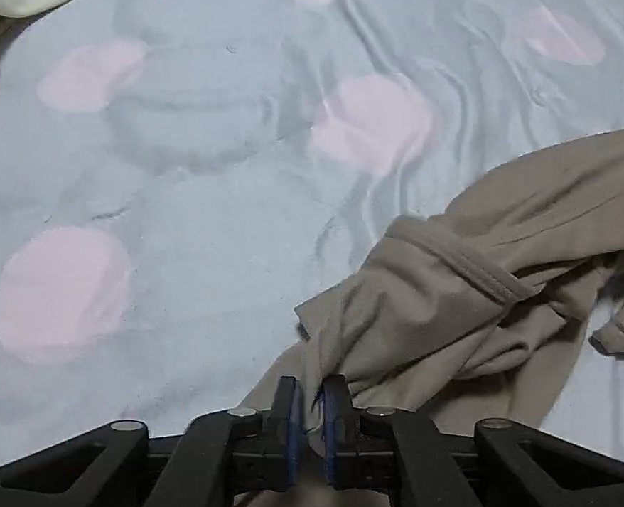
Q1. Give me the range from the camera to the taupe garment at [561, 242]. Answer in inches.
A1. 7.5 inches.

Q2. How far apart, point to point, are the taupe garment at [561, 242] and the bed sheet at [241, 23] in inches?
A2. 9.7 inches.

Q3. Is the bed sheet at [241, 23] in excess of 22 inches from the lens? Write 1 for yes and 0 for no.
A3. 0

Q4. Which is farther from the spot the photo was taken from, the point at [48, 414] or the point at [465, 79]?
A4. The point at [465, 79].

